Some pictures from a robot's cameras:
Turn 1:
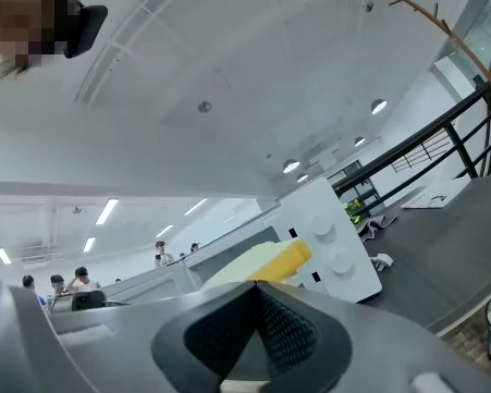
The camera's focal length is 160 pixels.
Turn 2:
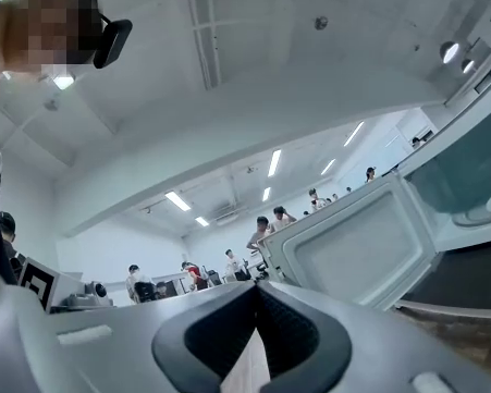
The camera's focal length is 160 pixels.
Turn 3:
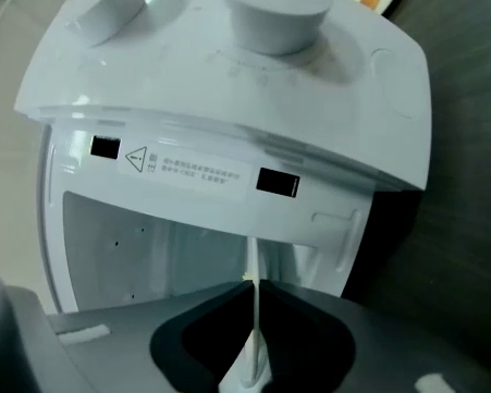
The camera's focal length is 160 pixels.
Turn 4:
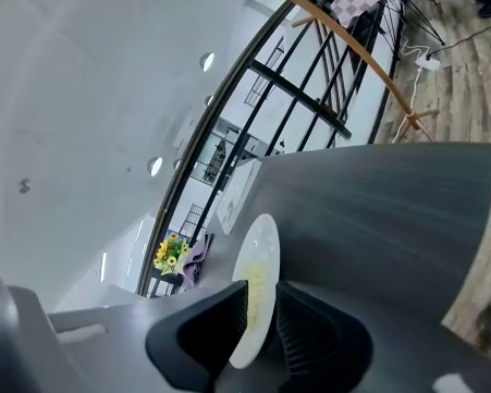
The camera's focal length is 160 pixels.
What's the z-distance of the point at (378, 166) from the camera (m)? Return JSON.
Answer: {"result_m": 0.09}
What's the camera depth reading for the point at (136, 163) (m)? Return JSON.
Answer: {"result_m": 4.18}
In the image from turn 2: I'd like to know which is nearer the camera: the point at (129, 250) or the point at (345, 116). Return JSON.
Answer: {"result": "point at (345, 116)"}
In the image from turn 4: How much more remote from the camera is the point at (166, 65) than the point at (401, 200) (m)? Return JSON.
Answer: {"result_m": 3.11}
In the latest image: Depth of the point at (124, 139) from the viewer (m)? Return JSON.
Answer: {"result_m": 3.32}
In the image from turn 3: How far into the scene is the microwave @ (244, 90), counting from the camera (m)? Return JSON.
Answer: {"result_m": 0.05}
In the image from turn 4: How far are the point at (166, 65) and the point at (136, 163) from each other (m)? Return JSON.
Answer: {"result_m": 2.65}
